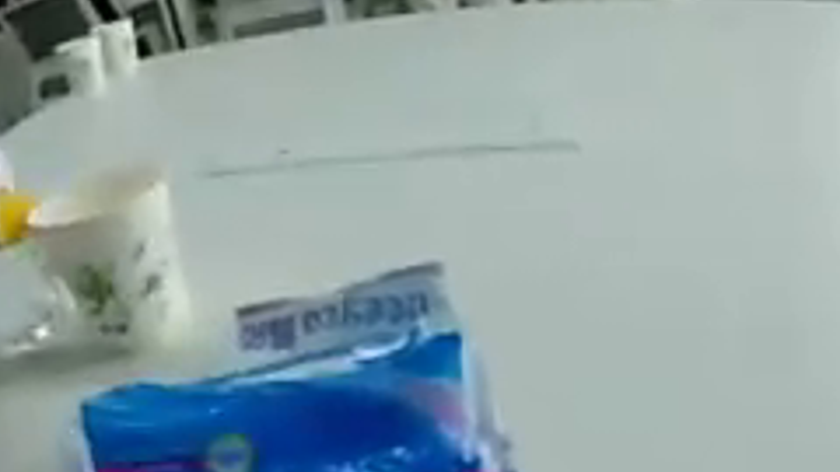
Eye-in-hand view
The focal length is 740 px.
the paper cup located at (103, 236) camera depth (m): 0.33
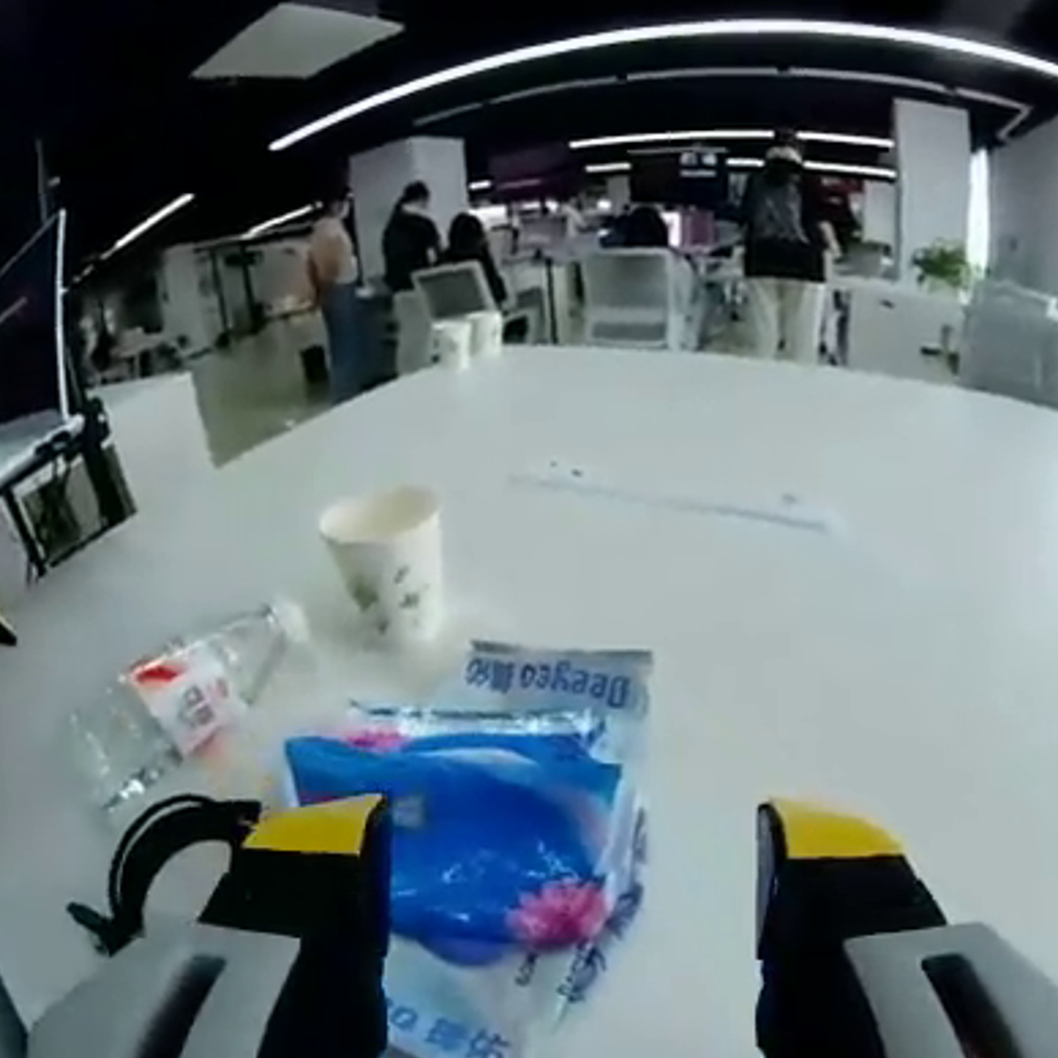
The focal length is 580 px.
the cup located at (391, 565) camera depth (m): 0.30
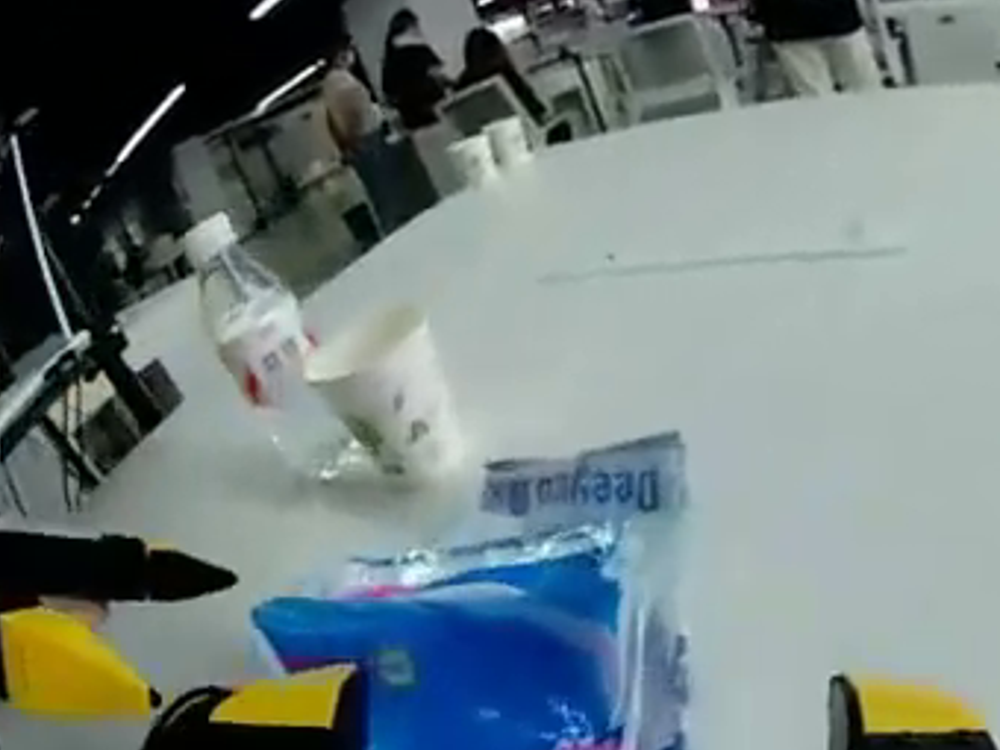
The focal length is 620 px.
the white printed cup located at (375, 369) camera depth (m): 0.28
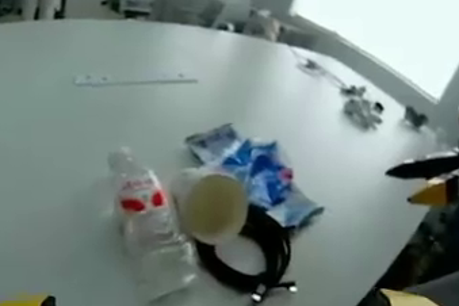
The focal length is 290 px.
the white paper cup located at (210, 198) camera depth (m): 0.27
